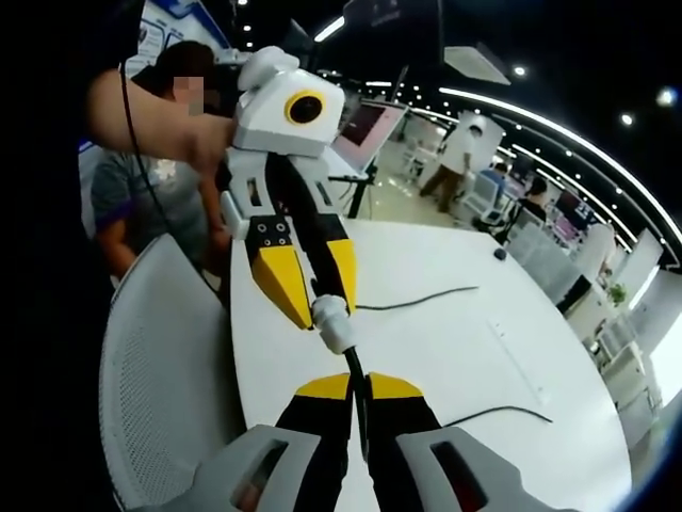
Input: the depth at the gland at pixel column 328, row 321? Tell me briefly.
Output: It's about 11.5 cm away.
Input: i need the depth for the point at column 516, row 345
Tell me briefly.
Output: It's about 46.4 cm away.
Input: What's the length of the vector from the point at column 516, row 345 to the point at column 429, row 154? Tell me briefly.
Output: ~428.1 cm
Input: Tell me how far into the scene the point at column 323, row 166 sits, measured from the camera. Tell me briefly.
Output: Approximately 17.5 cm.
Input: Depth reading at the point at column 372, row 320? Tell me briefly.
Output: Roughly 41.9 cm from the viewpoint.
